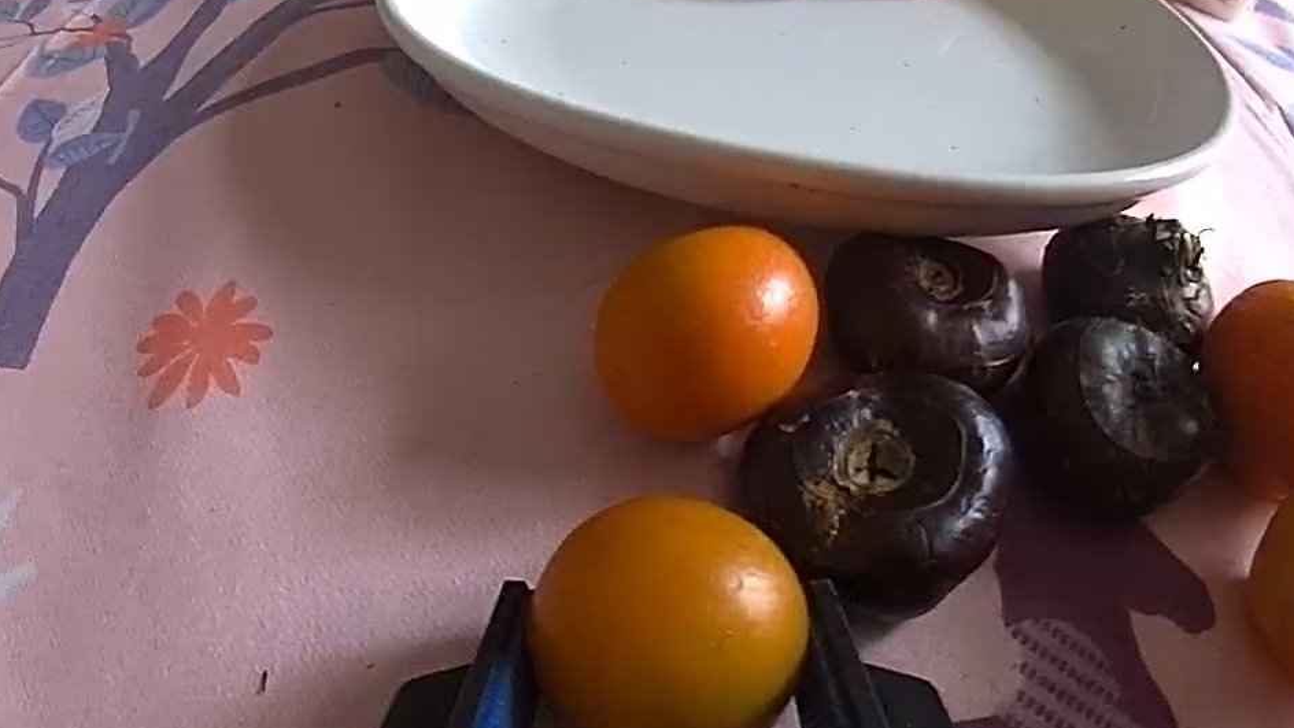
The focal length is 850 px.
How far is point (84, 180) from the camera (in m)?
0.194
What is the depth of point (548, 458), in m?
0.148
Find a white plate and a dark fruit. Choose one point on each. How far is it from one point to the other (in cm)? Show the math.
White plate: pixel (579, 8), depth ≈ 24.6 cm
Dark fruit: pixel (883, 484), depth ≈ 12.8 cm
Gap across the image ≈ 15.0 cm
Depth gap = 24.6 − 12.8 = 11.8 cm
Total distance = √(gap across the image² + depth gap²) = √(15.0² + 11.8²) = 19.1 cm
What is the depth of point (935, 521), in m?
0.124
